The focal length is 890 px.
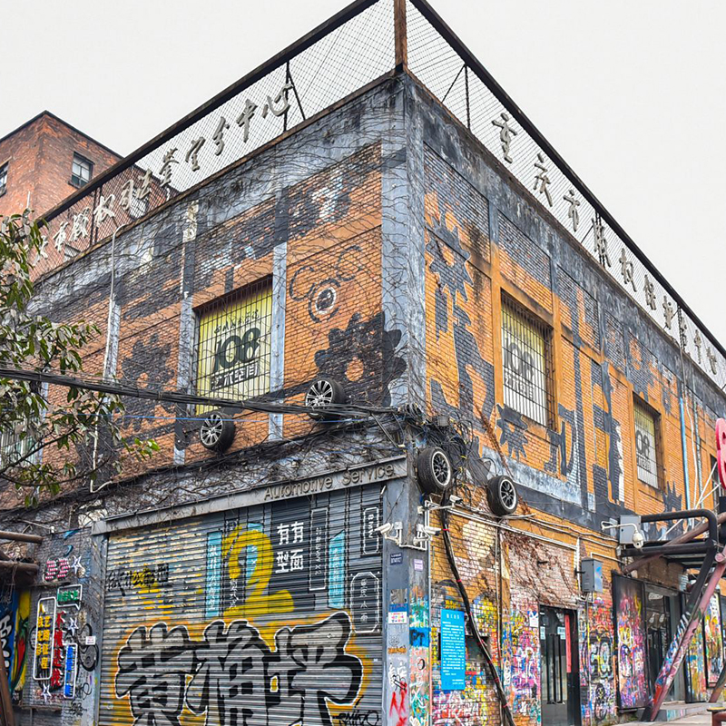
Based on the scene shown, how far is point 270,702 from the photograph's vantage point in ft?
39.0

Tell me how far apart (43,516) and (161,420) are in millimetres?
3860

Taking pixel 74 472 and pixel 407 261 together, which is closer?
pixel 407 261

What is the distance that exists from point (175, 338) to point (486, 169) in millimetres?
5983

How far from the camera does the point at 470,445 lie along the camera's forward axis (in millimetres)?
12633

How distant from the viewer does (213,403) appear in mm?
10320

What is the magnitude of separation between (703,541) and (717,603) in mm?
6435

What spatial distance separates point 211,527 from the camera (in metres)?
13.6

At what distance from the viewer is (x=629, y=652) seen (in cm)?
1634

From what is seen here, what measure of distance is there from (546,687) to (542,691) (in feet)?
0.91

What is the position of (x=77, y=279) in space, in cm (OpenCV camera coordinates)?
(-583, -170, 1822)

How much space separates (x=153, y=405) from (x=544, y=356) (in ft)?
22.4

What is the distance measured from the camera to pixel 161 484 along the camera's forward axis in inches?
575

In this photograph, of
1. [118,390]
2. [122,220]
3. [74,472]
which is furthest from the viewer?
[122,220]

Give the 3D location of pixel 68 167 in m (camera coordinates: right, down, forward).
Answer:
(-10.09, -6.70, 30.53)

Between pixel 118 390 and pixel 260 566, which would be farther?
pixel 260 566

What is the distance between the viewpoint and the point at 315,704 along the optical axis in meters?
11.3

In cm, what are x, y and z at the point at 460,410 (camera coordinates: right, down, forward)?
(138, 68, 1263)

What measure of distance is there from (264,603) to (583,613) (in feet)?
18.7

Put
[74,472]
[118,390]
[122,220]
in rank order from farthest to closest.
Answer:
[122,220], [74,472], [118,390]

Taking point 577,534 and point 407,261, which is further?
point 577,534

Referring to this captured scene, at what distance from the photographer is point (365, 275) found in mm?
12438

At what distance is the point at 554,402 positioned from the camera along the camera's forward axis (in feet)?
50.8
